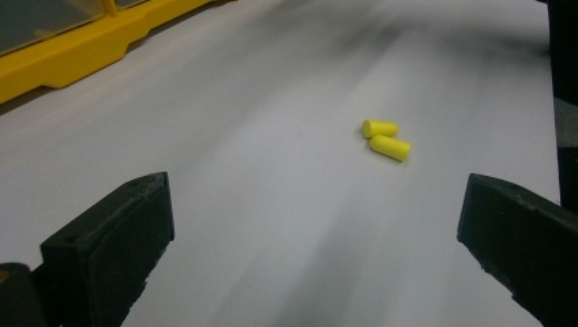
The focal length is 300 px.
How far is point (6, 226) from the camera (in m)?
0.14
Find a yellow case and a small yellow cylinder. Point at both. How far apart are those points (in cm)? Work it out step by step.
Yellow case: pixel (60, 59), depth ≈ 18.5 cm
Small yellow cylinder: pixel (390, 146), depth ≈ 19.1 cm
Offset across the image ≈ 21.6 cm
Depth offset = 19.1 − 18.5 = 0.6 cm
Distance = √(offset across the image² + depth offset²) = √(21.6² + 0.6²) = 21.6 cm
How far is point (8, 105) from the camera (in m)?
0.18
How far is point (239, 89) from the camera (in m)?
0.22
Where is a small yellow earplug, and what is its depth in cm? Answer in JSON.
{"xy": [374, 127], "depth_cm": 19.7}
